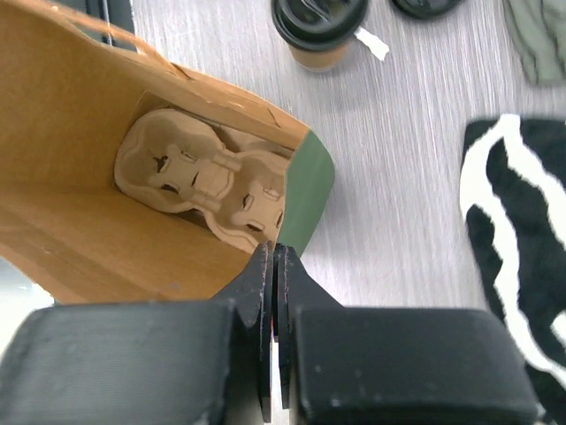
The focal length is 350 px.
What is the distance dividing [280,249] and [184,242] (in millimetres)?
179

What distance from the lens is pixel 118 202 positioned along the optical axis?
317 mm

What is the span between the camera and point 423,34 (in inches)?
15.26

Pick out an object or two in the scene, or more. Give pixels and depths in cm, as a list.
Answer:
- pulp cup tray (203, 177): 36.2 cm
- takeout coffee (318, 27): 29.4 cm

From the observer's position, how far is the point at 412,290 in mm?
399

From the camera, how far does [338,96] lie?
0.40 meters

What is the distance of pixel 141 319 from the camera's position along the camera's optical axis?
34 mm

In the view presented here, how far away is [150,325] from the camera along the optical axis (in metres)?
0.03

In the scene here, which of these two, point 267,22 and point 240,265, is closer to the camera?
point 240,265

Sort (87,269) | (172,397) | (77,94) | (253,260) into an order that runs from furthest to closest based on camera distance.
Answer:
(77,94), (87,269), (253,260), (172,397)

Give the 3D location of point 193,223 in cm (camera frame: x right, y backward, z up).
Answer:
(-9.6, -36.4, -1.2)

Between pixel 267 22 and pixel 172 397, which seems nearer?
pixel 172 397

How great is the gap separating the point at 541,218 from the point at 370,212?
16.3 cm

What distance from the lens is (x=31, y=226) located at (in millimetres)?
193

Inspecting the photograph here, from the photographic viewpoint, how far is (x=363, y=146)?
15.64 inches

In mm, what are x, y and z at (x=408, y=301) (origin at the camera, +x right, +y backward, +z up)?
(143, -399, -103)

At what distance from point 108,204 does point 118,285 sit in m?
0.14

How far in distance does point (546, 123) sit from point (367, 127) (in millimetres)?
177
